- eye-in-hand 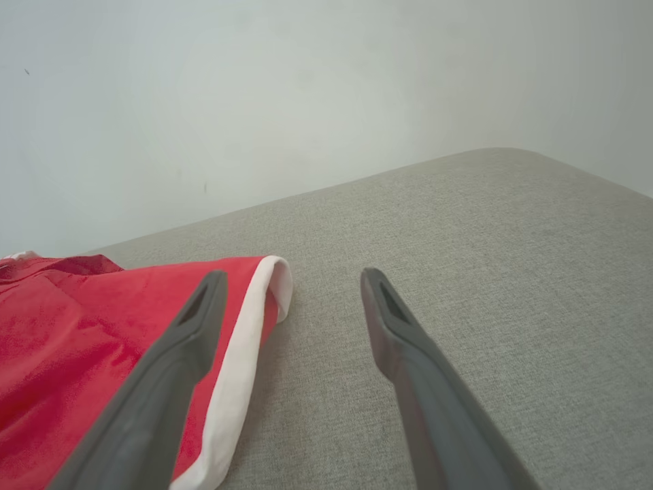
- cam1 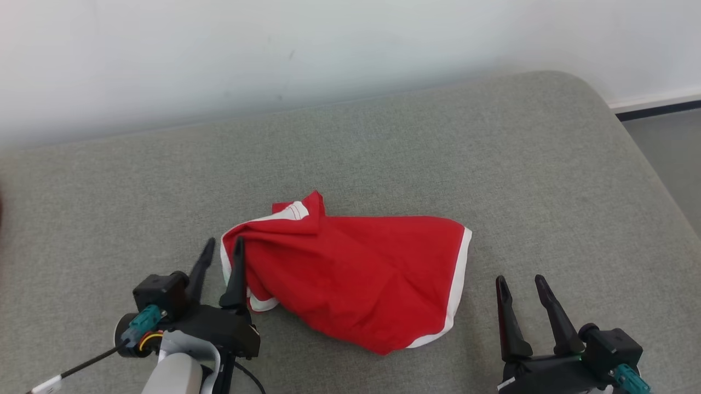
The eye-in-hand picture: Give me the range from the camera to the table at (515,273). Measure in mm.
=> around 239 mm
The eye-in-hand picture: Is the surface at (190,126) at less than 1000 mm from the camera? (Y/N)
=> Y
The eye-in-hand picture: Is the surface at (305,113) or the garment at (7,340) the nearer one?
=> the garment at (7,340)
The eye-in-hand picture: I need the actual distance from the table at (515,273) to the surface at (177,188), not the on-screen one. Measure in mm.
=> around 549 mm
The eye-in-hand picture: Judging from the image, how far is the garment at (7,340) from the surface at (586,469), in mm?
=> around 314 mm
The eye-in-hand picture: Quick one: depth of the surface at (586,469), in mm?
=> around 137 mm
